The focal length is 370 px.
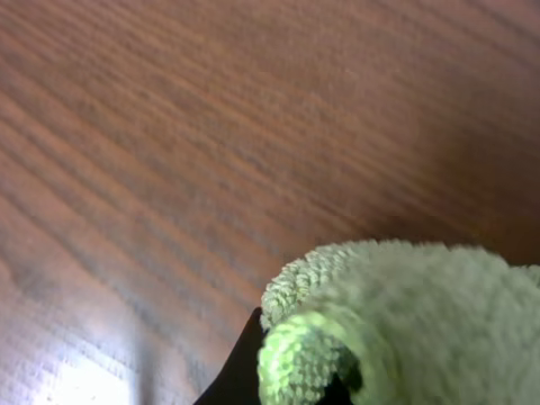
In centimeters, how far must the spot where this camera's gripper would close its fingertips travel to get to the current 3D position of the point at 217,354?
5.5

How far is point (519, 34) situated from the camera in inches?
6.58

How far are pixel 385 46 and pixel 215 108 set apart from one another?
0.084m

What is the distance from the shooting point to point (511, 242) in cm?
14.6

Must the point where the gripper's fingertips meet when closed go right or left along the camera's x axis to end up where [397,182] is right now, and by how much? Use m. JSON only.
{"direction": "right", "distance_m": 0.053}

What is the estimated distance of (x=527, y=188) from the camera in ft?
0.496

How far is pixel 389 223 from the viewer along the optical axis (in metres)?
0.149

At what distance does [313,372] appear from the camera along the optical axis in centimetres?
6.7

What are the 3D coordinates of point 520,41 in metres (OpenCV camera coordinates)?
(0.117, -0.075, 0.166)

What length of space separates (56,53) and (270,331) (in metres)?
0.166

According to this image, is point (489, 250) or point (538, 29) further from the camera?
point (538, 29)

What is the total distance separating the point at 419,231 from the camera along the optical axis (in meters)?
0.148

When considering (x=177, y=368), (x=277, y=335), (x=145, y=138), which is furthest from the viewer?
(x=145, y=138)

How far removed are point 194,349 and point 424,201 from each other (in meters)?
0.110

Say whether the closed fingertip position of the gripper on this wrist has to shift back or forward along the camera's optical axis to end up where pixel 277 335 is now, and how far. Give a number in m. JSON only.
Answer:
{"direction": "back", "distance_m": 0.018}

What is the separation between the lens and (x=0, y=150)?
0.160m

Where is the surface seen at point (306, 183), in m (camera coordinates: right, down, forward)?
(0.015, -0.008, 0.154)

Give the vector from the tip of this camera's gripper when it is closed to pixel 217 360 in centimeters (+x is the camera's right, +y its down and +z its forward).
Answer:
(-2.1, 2.6, 4.4)

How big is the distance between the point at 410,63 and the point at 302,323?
0.451 feet

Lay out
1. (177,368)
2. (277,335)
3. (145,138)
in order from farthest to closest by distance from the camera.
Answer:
(145,138) → (177,368) → (277,335)

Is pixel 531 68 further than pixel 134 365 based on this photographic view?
Yes

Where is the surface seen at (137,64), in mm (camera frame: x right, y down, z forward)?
(-61, -63, 168)

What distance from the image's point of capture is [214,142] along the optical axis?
15.9cm

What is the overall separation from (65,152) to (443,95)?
0.169 metres

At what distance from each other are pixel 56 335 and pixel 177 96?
110mm

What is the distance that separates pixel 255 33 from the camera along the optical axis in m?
0.170

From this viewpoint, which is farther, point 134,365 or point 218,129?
point 218,129
